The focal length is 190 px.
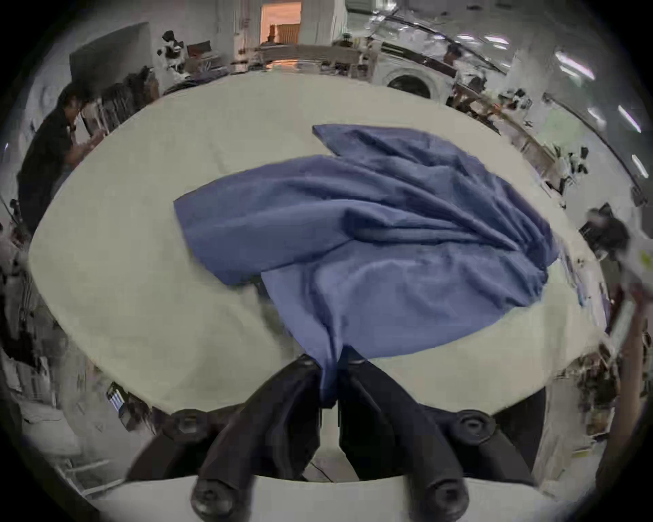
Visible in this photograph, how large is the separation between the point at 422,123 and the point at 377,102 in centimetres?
14.3

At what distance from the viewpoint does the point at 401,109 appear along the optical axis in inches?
16.31

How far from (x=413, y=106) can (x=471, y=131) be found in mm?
264

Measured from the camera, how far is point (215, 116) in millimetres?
277

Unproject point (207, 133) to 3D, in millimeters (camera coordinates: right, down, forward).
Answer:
(-206, -221, 244)

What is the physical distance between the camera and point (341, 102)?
14.38 inches

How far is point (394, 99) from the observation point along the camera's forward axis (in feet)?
1.589

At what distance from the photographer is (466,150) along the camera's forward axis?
0.351 metres

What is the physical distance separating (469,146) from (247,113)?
21.65 inches

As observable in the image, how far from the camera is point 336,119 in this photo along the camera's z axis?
0.303 m

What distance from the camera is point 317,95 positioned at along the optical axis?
15.01 inches

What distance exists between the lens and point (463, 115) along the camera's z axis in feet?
2.176

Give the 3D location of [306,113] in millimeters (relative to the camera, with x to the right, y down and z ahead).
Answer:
(-39, -285, 302)

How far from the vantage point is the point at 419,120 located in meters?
0.390

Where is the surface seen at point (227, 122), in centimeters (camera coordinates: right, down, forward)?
(-18.2, -25.5, 26.4)
